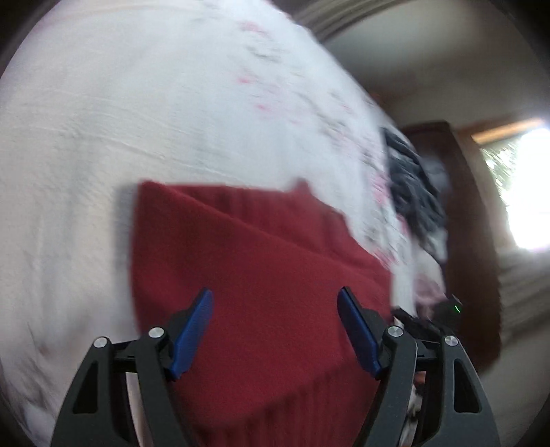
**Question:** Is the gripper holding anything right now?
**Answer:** No, its fingers are open and don't appear to be holding anything.

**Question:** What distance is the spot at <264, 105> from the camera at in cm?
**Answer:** It's roughly 30.5 cm from the lens.

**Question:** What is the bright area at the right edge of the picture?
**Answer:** It looks like a window with daylight coming through.

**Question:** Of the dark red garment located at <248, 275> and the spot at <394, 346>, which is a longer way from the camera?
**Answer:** The dark red garment located at <248, 275>, by depth.

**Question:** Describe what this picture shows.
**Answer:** A wrist camera looks past two gripper fingers at a dark red piece of cloth lying on a bed with a white, pink-patterned cover.

